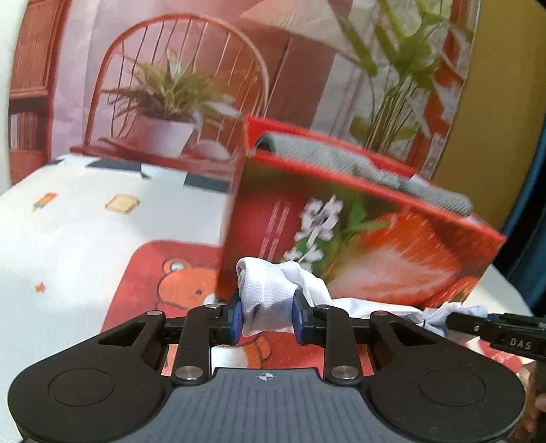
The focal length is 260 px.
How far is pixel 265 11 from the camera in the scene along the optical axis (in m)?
0.41

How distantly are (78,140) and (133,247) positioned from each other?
0.46m

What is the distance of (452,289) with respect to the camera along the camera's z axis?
238 mm

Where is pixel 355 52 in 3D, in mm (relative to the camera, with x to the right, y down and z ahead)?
(182, -375, 475)

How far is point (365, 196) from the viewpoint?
175 mm

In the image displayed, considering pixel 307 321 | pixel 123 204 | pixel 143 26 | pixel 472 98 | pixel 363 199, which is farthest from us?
pixel 472 98

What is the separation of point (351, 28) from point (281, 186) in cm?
51.6

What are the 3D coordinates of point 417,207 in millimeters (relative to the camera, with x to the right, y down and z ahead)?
(111, -11, 183)

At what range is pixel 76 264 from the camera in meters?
0.19

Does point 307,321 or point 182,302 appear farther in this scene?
point 182,302

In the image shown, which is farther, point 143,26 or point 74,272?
point 143,26

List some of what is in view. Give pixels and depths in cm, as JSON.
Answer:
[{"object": "white cloth", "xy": [265, 294], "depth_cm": 12.9}, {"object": "red strawberry-printed box", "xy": [360, 241], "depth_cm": 19.2}, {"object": "grey towel", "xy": [360, 167], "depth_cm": 27.2}]

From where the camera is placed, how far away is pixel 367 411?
0.04 meters

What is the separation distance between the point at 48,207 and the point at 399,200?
37.9 cm

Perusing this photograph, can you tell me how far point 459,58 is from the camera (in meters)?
0.47

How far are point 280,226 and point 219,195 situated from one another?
0.23 metres

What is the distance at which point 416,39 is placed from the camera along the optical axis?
45.3 centimetres

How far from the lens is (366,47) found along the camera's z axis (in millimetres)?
470
